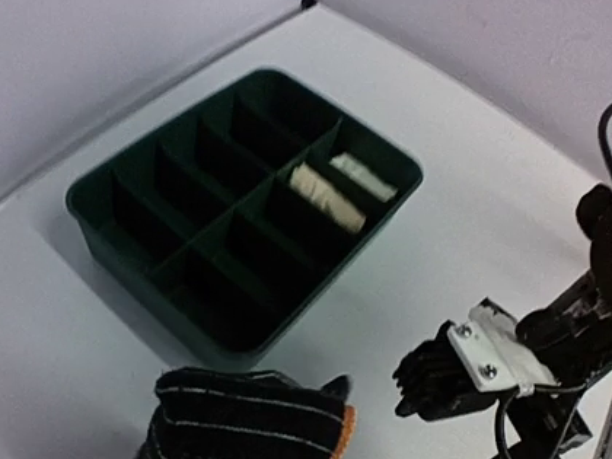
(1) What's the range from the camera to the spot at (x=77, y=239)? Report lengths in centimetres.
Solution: 49.2 cm.
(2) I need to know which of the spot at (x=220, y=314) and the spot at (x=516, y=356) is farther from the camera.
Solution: The spot at (x=220, y=314).
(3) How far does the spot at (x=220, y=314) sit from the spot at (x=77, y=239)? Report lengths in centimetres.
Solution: 17.8 cm.
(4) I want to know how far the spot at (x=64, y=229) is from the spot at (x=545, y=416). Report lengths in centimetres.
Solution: 48.2 cm.
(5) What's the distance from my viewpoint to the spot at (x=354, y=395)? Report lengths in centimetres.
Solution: 45.7 cm.
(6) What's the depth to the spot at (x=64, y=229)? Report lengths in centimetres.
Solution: 49.5 cm.
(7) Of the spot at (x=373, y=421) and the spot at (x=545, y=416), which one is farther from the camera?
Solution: The spot at (x=373, y=421).
